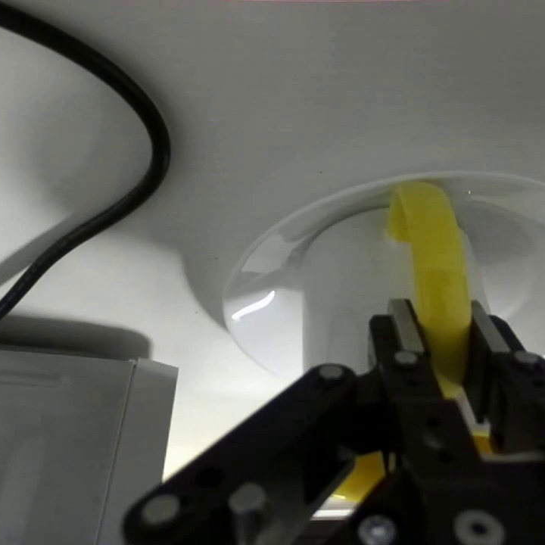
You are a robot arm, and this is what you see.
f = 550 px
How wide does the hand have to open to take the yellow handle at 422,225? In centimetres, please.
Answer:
1.5
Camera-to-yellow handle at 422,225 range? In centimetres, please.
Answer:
17.3
